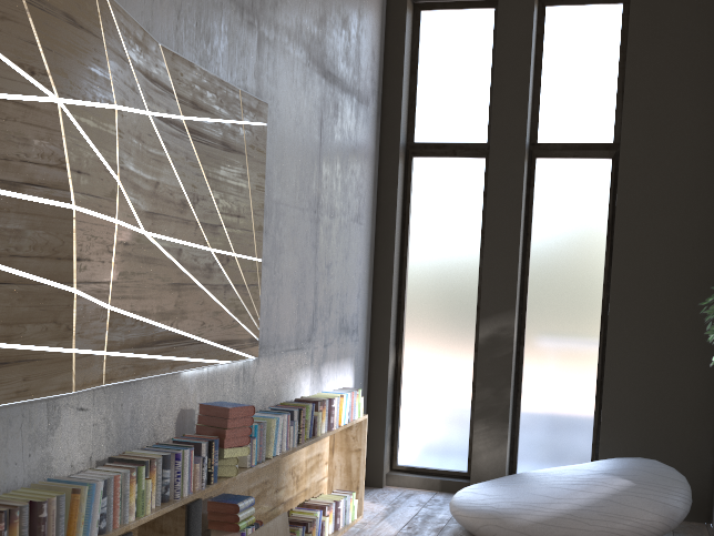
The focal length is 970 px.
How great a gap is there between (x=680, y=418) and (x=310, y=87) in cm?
396

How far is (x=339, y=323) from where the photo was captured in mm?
7607

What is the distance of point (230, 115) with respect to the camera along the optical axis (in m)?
5.34

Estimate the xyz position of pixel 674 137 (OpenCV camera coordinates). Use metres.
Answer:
(2.51, -1.02, 7.91)

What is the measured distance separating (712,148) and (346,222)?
293cm

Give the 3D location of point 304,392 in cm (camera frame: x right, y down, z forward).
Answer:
(-37, 88, 683)

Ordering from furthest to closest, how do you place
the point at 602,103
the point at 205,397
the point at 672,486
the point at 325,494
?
the point at 602,103, the point at 325,494, the point at 672,486, the point at 205,397

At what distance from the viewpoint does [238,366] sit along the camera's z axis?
565cm

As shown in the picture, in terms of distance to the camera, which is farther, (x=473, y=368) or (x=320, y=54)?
(x=473, y=368)

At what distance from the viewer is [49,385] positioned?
3589 mm

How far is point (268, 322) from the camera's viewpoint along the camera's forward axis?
6098 mm

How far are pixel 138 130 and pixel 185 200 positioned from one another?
724 mm

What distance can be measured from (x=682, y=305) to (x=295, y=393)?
10.8ft

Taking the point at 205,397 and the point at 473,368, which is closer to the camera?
the point at 205,397

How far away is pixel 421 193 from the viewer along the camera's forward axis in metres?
8.77

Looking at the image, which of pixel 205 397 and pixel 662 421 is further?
pixel 662 421

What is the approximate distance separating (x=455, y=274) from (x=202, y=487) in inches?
180

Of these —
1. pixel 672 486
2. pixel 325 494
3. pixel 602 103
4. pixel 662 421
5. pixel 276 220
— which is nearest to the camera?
pixel 276 220

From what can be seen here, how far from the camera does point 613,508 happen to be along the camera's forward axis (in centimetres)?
630

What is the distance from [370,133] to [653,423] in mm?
3325

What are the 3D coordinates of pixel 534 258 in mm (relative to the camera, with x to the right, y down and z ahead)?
(1535, -78, 8487)

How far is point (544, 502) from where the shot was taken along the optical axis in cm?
644

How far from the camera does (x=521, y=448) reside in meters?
8.47
